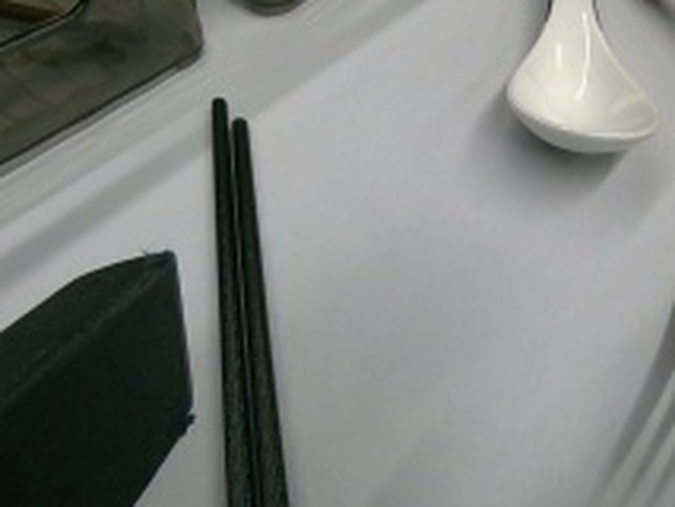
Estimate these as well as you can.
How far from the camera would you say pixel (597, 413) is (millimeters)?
140 millimeters
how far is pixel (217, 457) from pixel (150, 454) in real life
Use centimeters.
6 centimeters
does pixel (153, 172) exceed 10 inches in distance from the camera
No
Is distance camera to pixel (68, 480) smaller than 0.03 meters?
No
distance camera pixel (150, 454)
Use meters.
0.09 meters
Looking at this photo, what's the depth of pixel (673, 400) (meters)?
0.14 meters
